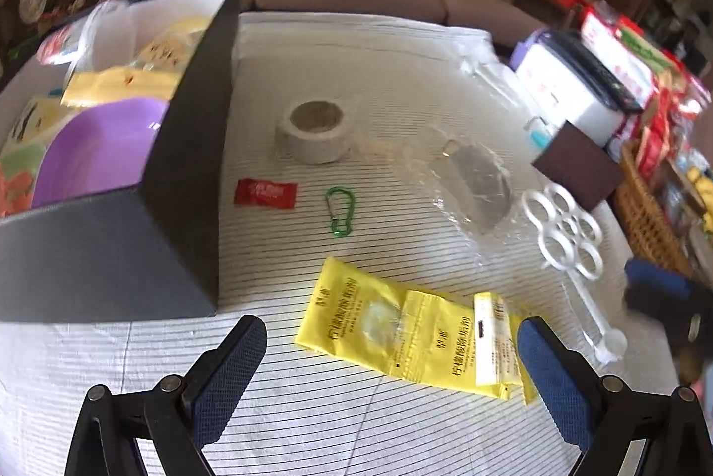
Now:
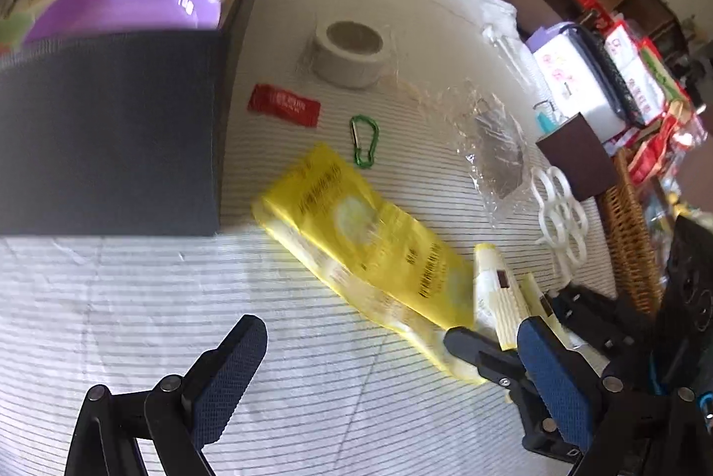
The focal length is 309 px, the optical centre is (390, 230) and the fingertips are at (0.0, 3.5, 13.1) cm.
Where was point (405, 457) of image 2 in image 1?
out of view
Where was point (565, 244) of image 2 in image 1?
[575, 261]
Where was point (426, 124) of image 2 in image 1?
[401, 179]
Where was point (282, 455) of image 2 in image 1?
out of view
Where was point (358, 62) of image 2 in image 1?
[323, 139]
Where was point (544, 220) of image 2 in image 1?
[544, 243]
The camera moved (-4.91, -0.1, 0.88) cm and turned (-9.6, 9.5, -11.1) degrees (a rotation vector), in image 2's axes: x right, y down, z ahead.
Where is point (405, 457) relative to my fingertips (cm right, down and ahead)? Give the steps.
Same point in image 1: out of view, so can't triangulate
Depth ≈ 14.2 cm
Right of the camera ≈ 0.8 cm
Down from the camera ≈ 13.1 cm
From the fingertips = (right, down, depth) - fingertips = (0.8, 13.1, 14.2) - (0.0, 3.5, 13.1) = (0.8, 9.6, 1.1) cm
Would closing now pinch that exact spot? no
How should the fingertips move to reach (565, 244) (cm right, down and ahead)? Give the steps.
Same point in image 1: (575, 261)
Lens distortion: significant, but it mostly cancels in the depth
With the camera's turn undone = (575, 261) rotated by (9.6, -9.5, 11.1) degrees = (506, 236)
Parallax in x = 506 - 565 = -59 px
Pixels from centre = 506 - 390 = 116 px
Depth = (focal length * move right - pixels from centre * move ahead) / parallax = (309 * (-4.91) - 116 * 0.88) / (-59) = (-1517.19 - 102.08) / (-59) = -1619.27 / (-59) = 27.4 cm
Right of the camera ≈ 17.6 cm
Down from the camera ≈ 1.5 cm
From the fingertips = (right, down, depth) - fingertips = (17.6, 1.5, 27.4) - (0.0, 3.5, 13.1) = (17.6, -2.0, 14.3) cm
Would closing now pinch that exact spot? no
